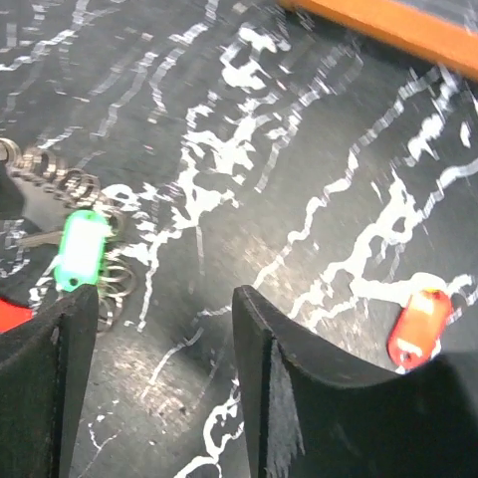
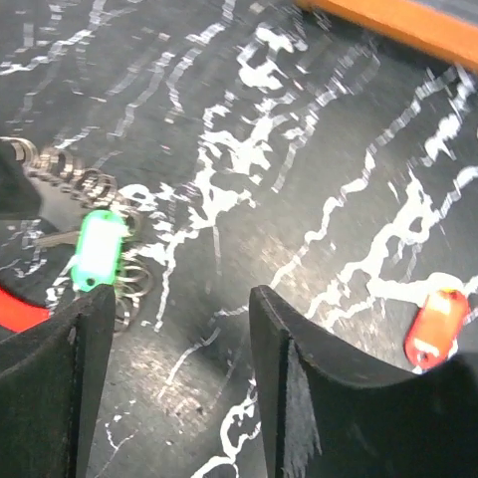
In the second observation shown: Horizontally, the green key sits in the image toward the left.
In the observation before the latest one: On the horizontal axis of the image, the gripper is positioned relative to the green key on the right.
